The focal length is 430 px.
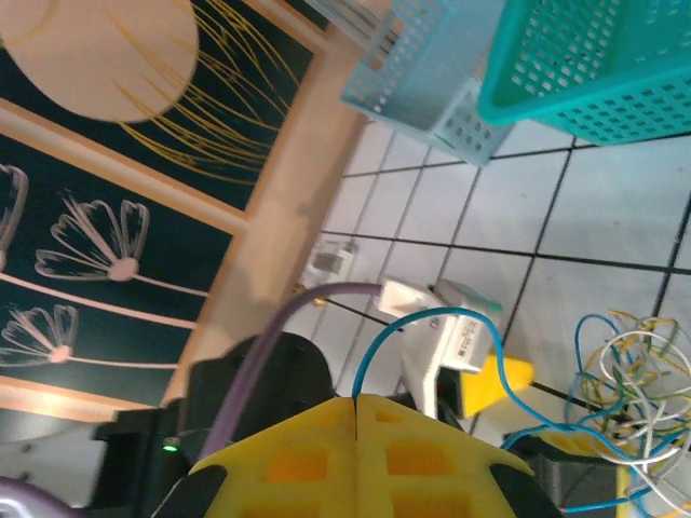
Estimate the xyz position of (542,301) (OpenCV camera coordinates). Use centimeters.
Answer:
(15.5, 3.0, 33.4)

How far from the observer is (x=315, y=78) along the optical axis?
752 millimetres

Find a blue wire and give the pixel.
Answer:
(431, 313)

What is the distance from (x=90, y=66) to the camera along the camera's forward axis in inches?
23.29

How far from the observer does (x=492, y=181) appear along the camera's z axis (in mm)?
428

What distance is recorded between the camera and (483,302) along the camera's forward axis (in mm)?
229

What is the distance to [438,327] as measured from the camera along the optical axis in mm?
225

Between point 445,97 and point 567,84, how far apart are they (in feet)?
0.733

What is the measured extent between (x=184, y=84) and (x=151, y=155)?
12.2 centimetres

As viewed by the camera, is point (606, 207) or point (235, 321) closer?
point (606, 207)

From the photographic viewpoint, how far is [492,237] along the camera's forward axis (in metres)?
0.401

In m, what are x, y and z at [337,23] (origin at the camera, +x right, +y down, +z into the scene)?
(-0.014, -0.425, 0.749)

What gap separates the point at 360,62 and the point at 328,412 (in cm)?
62.6

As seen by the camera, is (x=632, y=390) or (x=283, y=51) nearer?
(x=632, y=390)

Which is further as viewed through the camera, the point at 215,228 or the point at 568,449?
the point at 215,228

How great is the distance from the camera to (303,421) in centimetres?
7.8

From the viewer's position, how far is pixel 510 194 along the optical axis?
1.324ft

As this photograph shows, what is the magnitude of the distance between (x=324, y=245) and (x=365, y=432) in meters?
0.581
